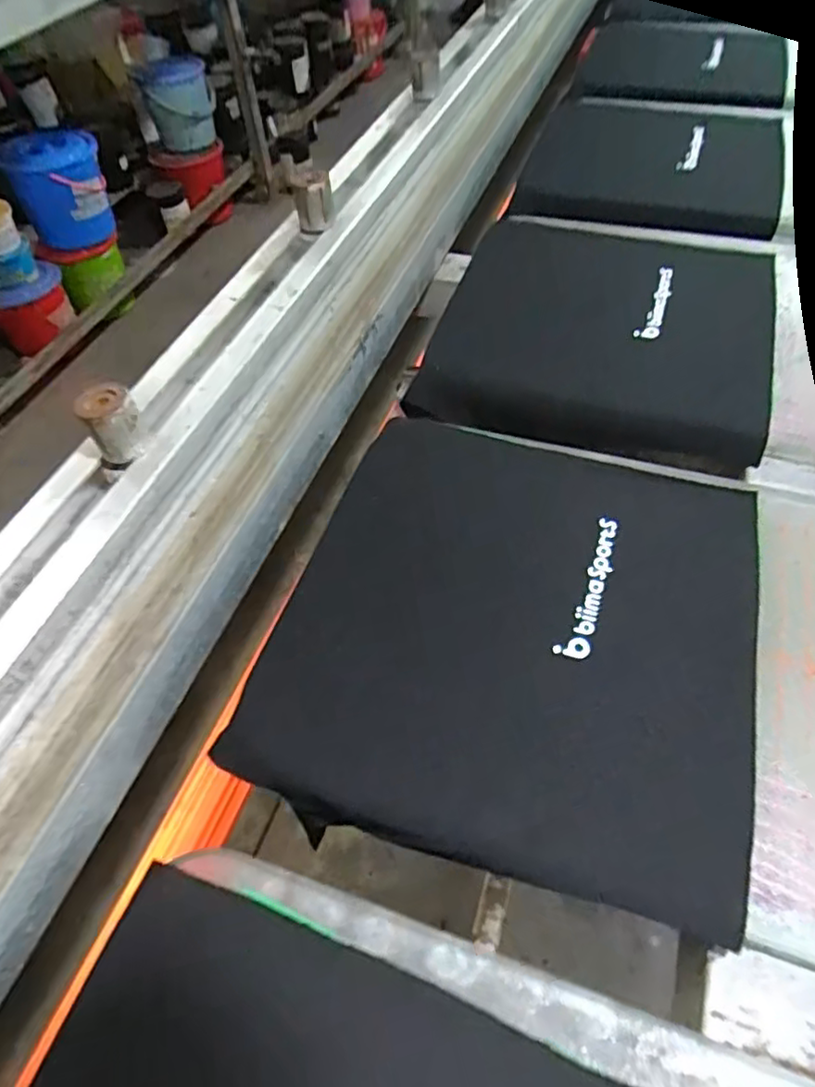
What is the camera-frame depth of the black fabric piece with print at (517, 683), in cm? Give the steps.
Opposite edges: (210, 750), (746, 918)
Actual size across the view ~ 23.5 cm
Size in pixels = sqrt((746 - 210)**2 + (918 - 750)**2) = 562 px
Focal length ~ 650 px
Depth = focal length * actual size / size in pixels = 650 * 23.5 / 562 = 27.2 cm
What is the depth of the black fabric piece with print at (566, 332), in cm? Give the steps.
Opposite edges: (439, 318), (772, 370)
Actual size across the view ~ 19.7 cm
Size in pixels = sqrt((772 - 439)**2 + (370 - 318)**2) = 337 px
Depth = focal length * actual size / size in pixels = 650 * 19.7 / 337 = 38.0 cm
